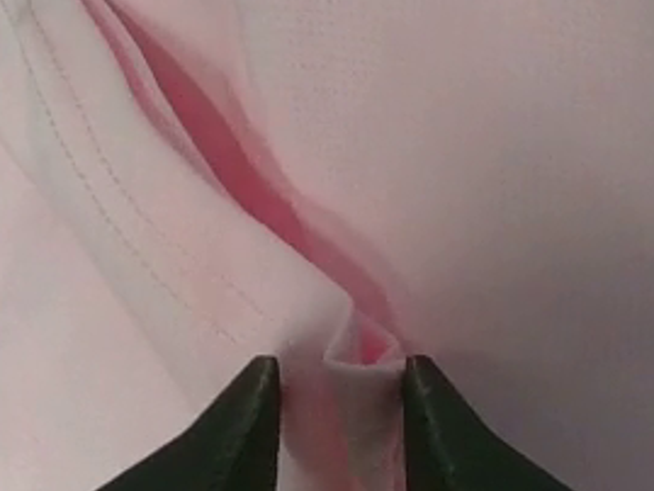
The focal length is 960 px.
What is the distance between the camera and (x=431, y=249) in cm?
15.2

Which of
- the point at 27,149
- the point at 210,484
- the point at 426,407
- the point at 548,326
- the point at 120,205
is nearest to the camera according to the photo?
the point at 210,484

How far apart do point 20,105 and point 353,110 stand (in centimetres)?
8.6

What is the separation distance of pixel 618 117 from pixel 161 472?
7.9 cm

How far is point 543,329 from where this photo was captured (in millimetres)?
142

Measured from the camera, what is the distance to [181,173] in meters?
0.17

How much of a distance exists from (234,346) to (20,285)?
8.5cm

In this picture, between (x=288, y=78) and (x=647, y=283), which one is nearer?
(x=647, y=283)

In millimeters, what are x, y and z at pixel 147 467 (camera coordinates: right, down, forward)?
(-19, 23, 99)

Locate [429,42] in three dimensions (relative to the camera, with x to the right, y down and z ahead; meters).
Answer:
(0.016, -0.031, 0.147)

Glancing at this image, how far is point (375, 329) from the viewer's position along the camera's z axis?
0.16m

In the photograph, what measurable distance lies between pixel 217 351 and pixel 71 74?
0.218 feet

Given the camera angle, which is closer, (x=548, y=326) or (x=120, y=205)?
(x=548, y=326)

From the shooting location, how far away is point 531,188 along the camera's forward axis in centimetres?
14.2

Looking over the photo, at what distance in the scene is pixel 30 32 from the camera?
0.650ft

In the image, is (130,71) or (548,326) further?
(130,71)

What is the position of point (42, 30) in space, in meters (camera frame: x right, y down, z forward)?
(-0.058, -0.044, 0.197)

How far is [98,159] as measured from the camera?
0.19m

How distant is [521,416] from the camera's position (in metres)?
0.14

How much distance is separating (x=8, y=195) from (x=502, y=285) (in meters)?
0.13

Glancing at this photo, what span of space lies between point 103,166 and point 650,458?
113mm

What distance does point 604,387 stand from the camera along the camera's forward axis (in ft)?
0.45

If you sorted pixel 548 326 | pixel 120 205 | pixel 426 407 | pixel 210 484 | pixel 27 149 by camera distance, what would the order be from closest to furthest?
pixel 210 484 → pixel 426 407 → pixel 548 326 → pixel 120 205 → pixel 27 149
